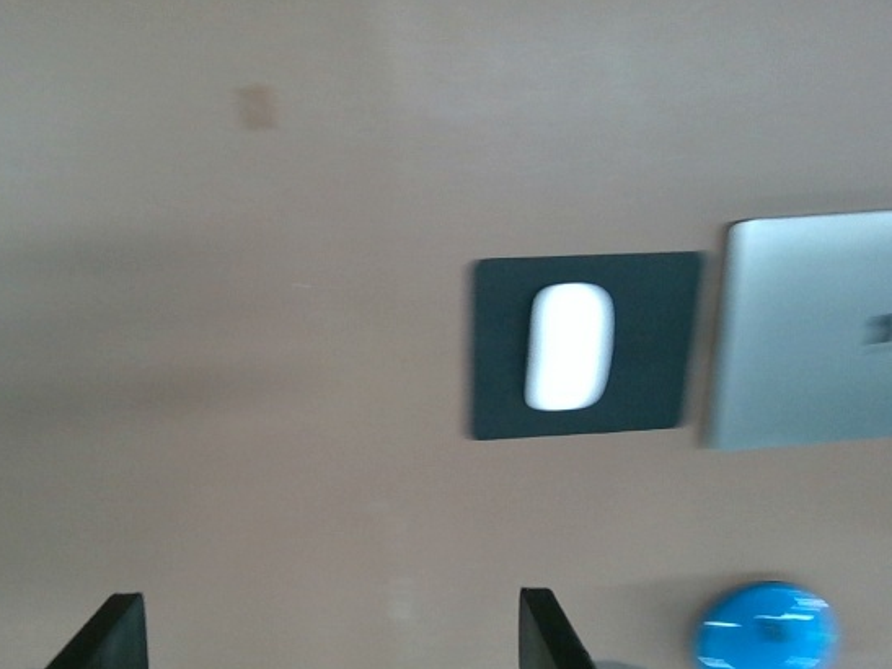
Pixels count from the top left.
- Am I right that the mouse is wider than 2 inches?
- Yes.
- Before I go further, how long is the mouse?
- It measures roughly 4.5 inches.
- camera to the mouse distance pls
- It's 21.1 inches away.
